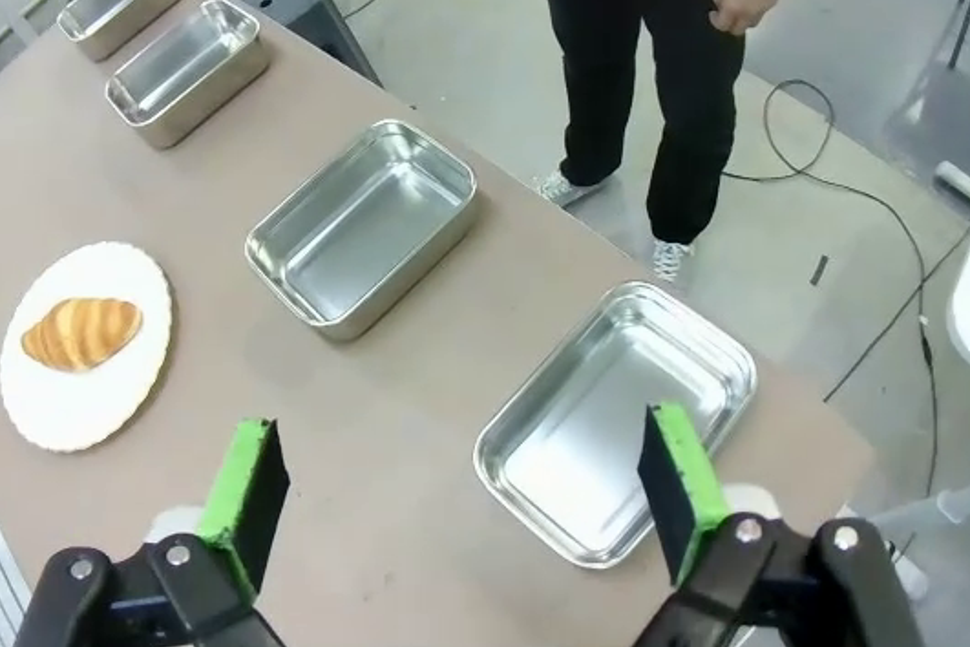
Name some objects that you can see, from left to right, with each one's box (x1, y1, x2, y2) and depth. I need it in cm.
- white plate: [0, 243, 172, 451], 55.4 cm
- croissant: [22, 298, 142, 371], 56.0 cm
- shallow metal tray: [245, 121, 477, 340], 58.8 cm
- shallow metal tray: [473, 283, 756, 568], 45.7 cm

